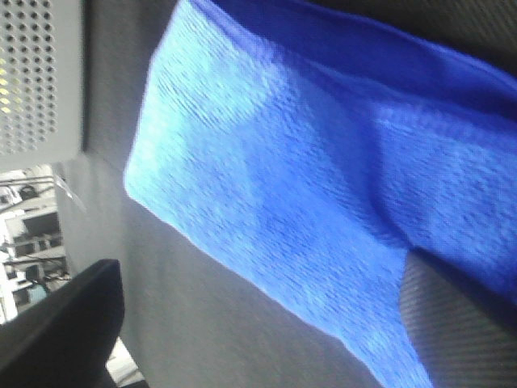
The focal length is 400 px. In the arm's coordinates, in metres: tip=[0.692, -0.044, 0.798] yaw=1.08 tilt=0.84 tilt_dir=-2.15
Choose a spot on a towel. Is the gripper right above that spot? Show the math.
Towel: at (370, 149)
Where the gripper would land: (364, 232)
Offset right in the image ≈ 0.009 m
Offset up in the image ≈ 0.036 m
Image right, in the arm's axes = (cos(yaw), sin(yaw)) = (cos(1.08), sin(1.08)) = (0.471, 0.882)
Image up, in the arm's axes = (-sin(yaw), cos(yaw)) = (-0.882, 0.471)
Move = offset right × image right + offset up × image up = 0.009 × (0.471, 0.882) + 0.036 × (-0.882, 0.471) = (-0.028, 0.025) m
Goal = tip + move = (0.692, -0.044) + (-0.028, 0.025) = (0.664, -0.019) m
Distance to move = √((-0.028)² + 0.025²) = 0.038 m
Lined up (within 0.02 m)? 0.038 ≥ 0.02, so no
